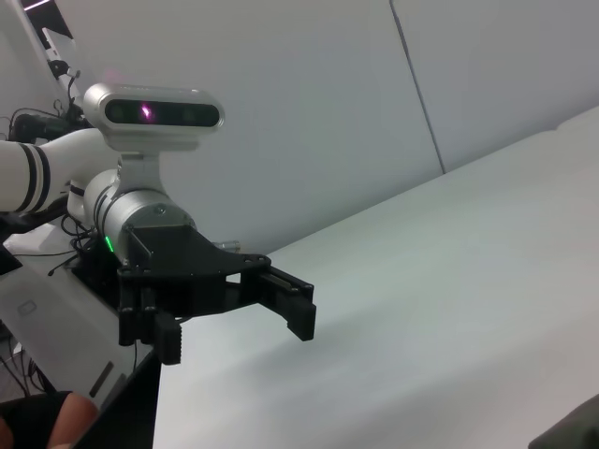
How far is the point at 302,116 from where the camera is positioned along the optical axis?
81.9 centimetres

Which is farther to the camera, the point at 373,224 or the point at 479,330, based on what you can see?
the point at 373,224

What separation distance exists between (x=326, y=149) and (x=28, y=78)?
75.3cm

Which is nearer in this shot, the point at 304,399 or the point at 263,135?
the point at 304,399

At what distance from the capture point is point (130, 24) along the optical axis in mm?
752

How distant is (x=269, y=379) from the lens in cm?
51.3

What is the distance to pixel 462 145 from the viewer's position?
872 mm

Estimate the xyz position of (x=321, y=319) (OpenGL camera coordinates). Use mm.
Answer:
(17, -94, -575)

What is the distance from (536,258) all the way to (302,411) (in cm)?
25.3

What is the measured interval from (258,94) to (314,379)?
17.88 inches

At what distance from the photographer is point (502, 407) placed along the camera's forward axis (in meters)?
0.372

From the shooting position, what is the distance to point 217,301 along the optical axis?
12.96 inches

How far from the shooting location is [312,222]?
85.0 cm

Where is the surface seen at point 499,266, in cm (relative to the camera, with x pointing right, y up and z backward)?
(18.2, -3.6, -53.4)

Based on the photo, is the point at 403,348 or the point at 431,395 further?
the point at 403,348

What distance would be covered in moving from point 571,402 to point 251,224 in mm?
554

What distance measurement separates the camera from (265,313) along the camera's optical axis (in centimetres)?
63.8

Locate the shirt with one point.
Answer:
(573, 430)
